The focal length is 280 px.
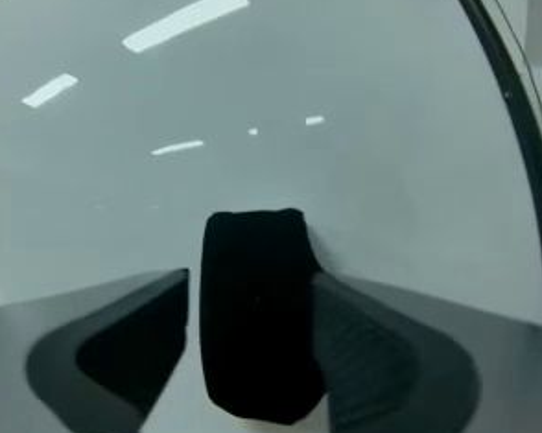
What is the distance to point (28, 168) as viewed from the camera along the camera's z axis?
223mm

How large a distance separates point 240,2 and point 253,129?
12.5cm

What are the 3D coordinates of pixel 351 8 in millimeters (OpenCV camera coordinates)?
(66, -155, 170)

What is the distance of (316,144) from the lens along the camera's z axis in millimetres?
169

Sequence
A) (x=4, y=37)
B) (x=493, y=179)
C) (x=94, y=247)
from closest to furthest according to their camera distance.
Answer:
1. (x=493, y=179)
2. (x=94, y=247)
3. (x=4, y=37)

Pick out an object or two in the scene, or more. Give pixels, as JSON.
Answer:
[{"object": "eraser", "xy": [257, 336]}]

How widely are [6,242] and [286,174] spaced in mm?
286

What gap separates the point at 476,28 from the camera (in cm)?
14.9

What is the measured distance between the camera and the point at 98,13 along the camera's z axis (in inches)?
9.00

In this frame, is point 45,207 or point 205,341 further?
point 45,207

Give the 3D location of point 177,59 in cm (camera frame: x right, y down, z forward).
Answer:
(-7.8, -12.7, 19.6)

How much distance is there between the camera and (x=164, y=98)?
195 millimetres

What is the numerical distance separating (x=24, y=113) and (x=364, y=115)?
1.163 feet

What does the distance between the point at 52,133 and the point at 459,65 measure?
357 mm

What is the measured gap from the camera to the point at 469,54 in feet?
0.50

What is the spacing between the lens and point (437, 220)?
153mm

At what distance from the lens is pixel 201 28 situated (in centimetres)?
19.4

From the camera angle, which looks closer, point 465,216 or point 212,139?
point 465,216
